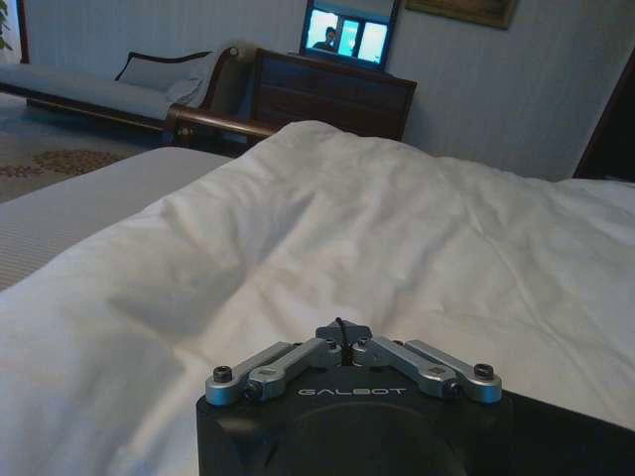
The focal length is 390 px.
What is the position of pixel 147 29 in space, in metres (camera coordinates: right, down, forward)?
(-1.418, -1.766, 3.202)

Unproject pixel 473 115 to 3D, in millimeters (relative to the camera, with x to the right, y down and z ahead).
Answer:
(1281, -1060, 3236)

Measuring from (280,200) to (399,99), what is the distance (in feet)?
8.225

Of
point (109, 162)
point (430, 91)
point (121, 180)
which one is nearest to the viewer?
point (121, 180)

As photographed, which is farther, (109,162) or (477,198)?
(109,162)

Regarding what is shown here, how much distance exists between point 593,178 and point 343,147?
113.34 inches

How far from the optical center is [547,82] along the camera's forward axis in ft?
10.151

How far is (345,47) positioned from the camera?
10.192ft

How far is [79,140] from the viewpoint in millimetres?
2829

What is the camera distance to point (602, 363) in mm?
361

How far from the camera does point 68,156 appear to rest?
97.92 inches

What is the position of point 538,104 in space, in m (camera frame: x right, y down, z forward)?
(1.778, -1.127, 3.158)

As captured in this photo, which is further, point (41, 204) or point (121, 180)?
point (121, 180)

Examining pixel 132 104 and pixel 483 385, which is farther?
pixel 132 104

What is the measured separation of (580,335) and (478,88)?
10.575 ft

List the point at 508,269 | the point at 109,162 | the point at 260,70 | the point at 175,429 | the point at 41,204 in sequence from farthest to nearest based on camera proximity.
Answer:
the point at 260,70, the point at 109,162, the point at 41,204, the point at 508,269, the point at 175,429

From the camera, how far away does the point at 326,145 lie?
1.192 metres

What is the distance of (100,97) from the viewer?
2.711 meters

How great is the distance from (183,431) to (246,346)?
8.8cm

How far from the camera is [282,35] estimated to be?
10.289 feet

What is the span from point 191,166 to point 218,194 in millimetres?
875

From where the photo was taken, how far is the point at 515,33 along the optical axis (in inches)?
117.58

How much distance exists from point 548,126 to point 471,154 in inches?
24.87
